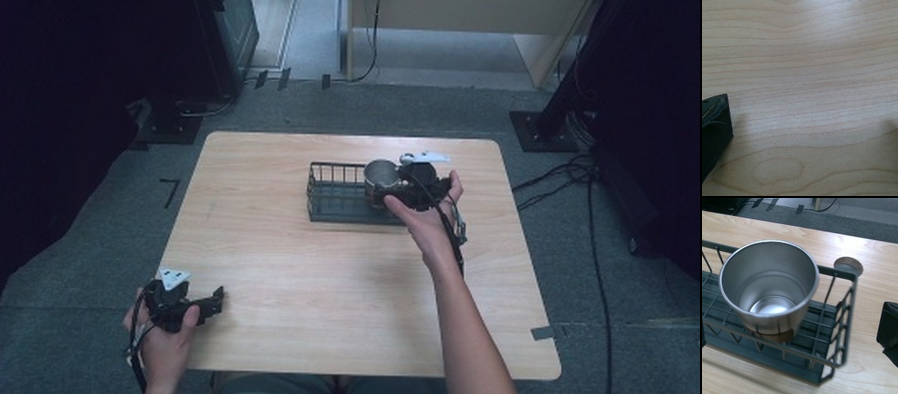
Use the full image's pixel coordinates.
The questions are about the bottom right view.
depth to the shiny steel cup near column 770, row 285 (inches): 7.6
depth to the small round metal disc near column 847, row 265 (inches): 13.5
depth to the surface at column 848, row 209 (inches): 61.7
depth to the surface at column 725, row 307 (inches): 8.8
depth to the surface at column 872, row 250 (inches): 13.8
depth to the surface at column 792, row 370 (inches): 8.3
